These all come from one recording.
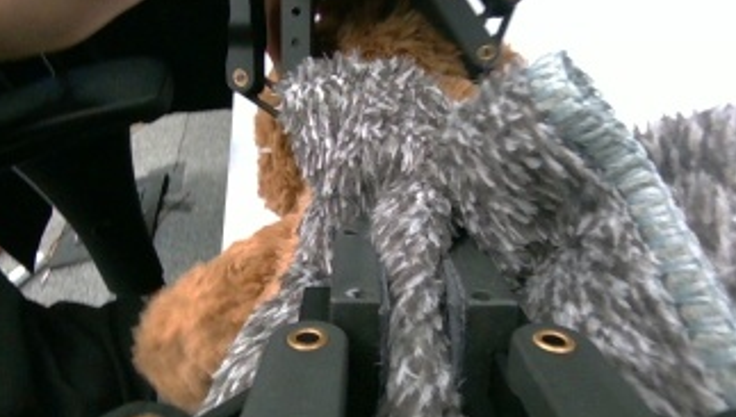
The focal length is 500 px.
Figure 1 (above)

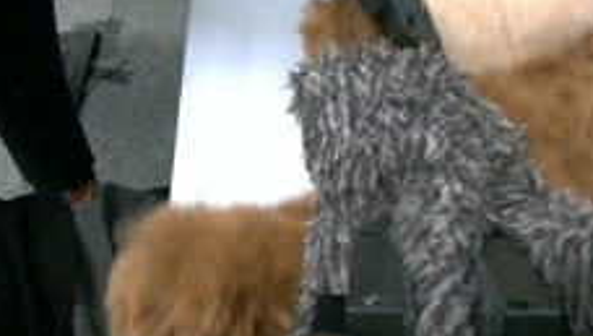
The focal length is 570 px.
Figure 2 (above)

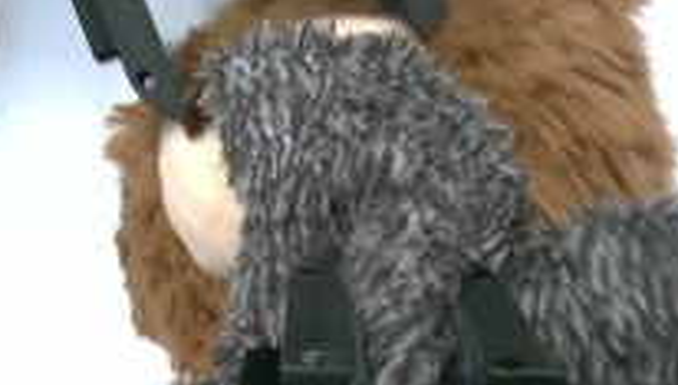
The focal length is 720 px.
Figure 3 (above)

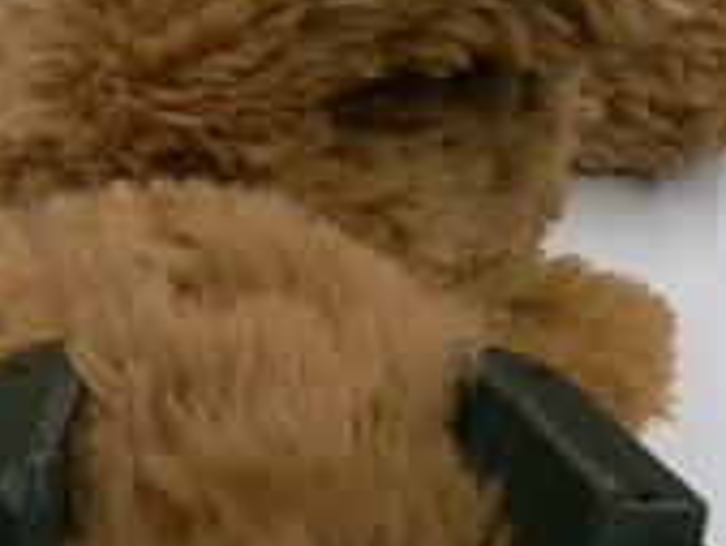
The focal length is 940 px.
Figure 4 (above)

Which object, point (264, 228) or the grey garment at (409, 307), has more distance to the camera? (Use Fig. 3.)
point (264, 228)

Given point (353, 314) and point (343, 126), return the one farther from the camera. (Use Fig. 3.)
point (343, 126)

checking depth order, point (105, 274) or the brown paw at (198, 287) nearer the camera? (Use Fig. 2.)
the brown paw at (198, 287)

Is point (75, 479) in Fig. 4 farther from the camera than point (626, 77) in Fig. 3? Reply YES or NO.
NO

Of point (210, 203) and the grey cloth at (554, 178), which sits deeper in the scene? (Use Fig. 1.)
point (210, 203)

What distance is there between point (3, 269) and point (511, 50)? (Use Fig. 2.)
31 centimeters

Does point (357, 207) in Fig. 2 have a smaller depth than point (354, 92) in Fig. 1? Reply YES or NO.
YES

